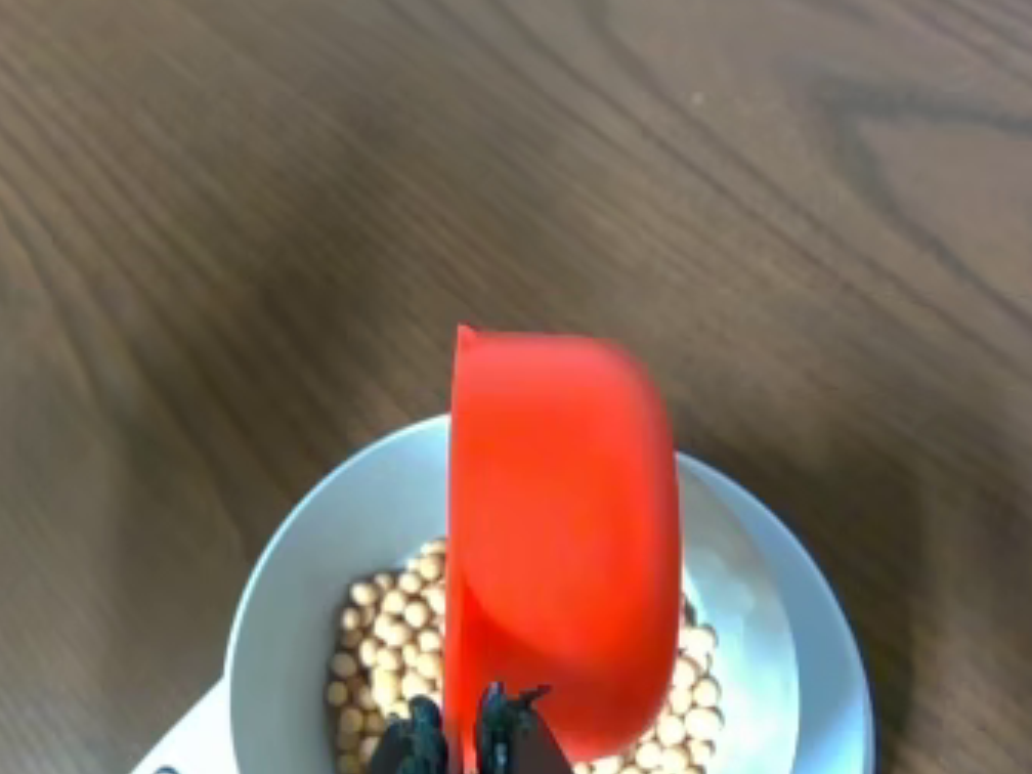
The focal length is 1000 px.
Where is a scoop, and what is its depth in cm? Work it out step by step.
Pixel: (560, 523)
Endpoints: (443, 551), (680, 551)
Apparent size = 680 - 443 = 237 px
Real size ~ 3.0 cm
Distance from the camera = focal length * real size / apparent size = 1000 * 3.0 / 237 = 12.7 cm
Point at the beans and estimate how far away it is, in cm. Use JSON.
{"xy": [382, 661], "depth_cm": 24.7}
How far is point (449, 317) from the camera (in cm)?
34.1
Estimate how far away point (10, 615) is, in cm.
33.3
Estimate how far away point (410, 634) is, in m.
0.25
